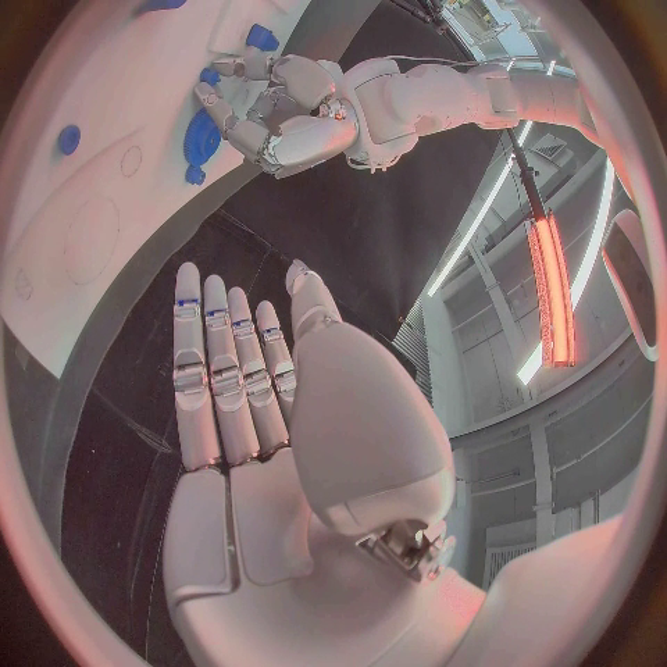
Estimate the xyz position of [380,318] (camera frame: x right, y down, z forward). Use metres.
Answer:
(0.402, -0.084, 1.378)

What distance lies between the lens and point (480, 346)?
7.143 ft

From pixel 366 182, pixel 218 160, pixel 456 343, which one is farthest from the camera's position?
pixel 456 343

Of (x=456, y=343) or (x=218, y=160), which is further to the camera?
(x=456, y=343)

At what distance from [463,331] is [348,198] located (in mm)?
2652

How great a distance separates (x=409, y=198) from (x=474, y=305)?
2379mm

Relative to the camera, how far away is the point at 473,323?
2374 mm

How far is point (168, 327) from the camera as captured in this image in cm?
61.8

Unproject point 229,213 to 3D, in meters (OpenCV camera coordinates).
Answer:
(-0.586, -0.582, 0.961)

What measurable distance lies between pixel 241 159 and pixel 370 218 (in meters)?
0.86

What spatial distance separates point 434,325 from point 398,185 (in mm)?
1684

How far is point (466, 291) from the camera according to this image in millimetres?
2547

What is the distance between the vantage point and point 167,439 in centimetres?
50.5

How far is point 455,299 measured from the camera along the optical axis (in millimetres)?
2694

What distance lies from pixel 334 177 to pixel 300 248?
0.39m

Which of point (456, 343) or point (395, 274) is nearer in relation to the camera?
point (395, 274)

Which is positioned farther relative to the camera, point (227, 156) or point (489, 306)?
point (489, 306)

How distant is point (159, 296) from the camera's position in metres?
0.63

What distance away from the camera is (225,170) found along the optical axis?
0.822ft

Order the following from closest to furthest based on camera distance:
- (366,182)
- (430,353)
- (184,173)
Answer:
1. (184,173)
2. (366,182)
3. (430,353)

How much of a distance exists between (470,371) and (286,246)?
272.5cm

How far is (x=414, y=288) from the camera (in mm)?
1226

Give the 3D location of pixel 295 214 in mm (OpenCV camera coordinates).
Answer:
(-181, -545, 989)
